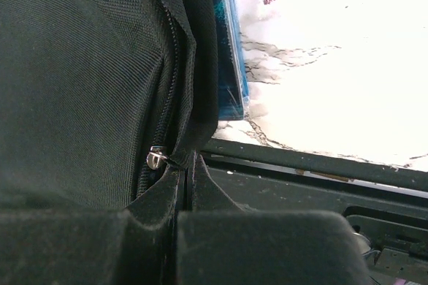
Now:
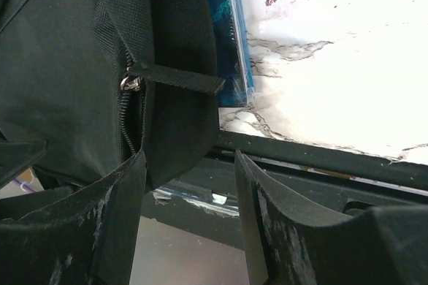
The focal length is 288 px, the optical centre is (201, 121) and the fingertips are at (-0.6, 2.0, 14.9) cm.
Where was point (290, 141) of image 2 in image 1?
[288, 149]
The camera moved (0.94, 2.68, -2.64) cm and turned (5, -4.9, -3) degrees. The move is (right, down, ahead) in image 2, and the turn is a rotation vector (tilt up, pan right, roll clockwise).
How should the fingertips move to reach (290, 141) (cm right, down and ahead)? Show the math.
In image 1: (288, 149)
Lens distortion: small
Without the rotation = (288, 149) rotated by (-5, 4.9, 3) degrees = (315, 181)
Shift in y = 181 - 141 = 40 px
Pixels from centre = 181 - 121 = 60 px
Depth = (focal length × move down - pixels from centre × move ahead) / shift = (288 × 2.68 - 60 × (-2.64)) / 40 = (771.84 - (-158.4)) / 40 = 930.24 / 40 = 23.3 cm
Right of the camera = (x - centre x) × depth / focal length = (290 - 201) × 23.3 / 288 = 7.2 cm
Down from the camera = (y - centre y) × depth / focal length = (141 - 121) × 23.3 / 288 = 1.6 cm
From the fingertips = (right, down, depth) - fingertips = (7.2, 1.6, 23.3) - (-0.6, 2.0, 14.9) = (7.8, -0.4, 8.4) cm
Would closing now pinch that exact spot? no
